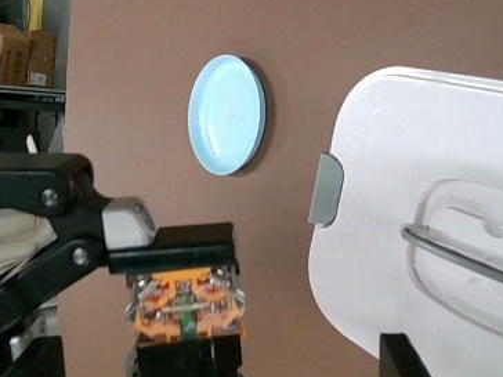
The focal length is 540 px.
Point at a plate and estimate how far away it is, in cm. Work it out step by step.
Location: (228, 105)
Endpoints: (226, 55), (226, 174)
Apparent span = 174 - 55 = 119 px
Physical span ~ 18.3 cm
Distance from the camera = focal length * physical span / apparent span = 540 * 18.3 / 119 = 83.0 cm
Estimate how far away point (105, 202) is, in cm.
17.0
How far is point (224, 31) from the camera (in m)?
0.86
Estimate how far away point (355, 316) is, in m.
0.46
